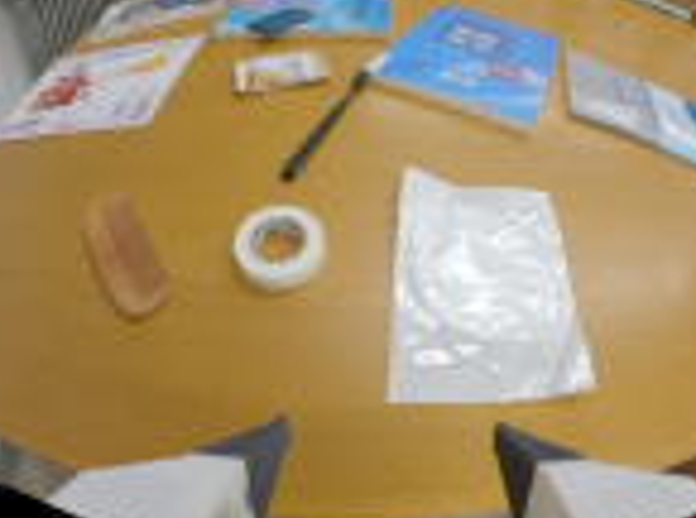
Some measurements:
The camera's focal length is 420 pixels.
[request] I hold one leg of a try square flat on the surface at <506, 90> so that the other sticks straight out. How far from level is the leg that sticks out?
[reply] 89 deg
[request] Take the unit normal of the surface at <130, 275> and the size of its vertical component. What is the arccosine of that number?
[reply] 6 deg
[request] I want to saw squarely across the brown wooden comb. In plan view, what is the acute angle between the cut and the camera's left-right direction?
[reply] 37 deg
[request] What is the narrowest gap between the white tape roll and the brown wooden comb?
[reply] 54 mm
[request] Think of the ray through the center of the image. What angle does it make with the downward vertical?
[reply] 35 deg
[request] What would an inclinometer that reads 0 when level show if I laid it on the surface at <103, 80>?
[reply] 0 deg
